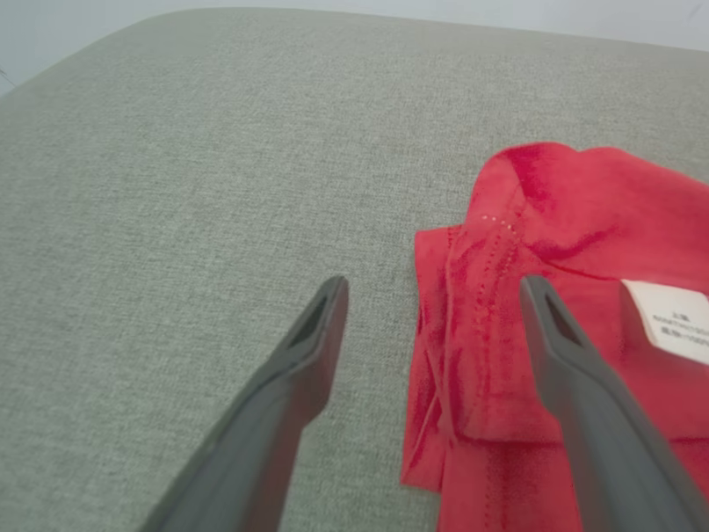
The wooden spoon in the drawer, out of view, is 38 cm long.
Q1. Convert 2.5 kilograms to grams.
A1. 2.5 kilograms is 2,500 grams.

Q2. Tell me the distance from the viewpoint to pixel <323, 66>. (in cm)
A2. From the lens, pixel <323, 66> is about 29.0 cm away.

Q3. What's the depth to pixel <256, 439>? (in cm)
A3. Pixel <256, 439> sits 7.0 cm from the camera.

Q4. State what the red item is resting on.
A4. The red item is resting on a grey surface.

Q5. How far back from the lens is pixel <370, 421>? (in cm)
A5. The depth of pixel <370, 421> is 13.4 cm.

Q6. Seen from the camera, which is farther off, the white label at <683, 327> or pixel <230, 89>?
A6. Comparing the white label at <683, 327> with pixel <230, 89>, the object at greater depth is pixel <230, 89>.

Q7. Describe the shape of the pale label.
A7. The pale label is roughly rectangular.

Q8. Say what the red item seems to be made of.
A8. It seems to be made of soft fabric.

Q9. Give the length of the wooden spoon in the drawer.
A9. 38 cm

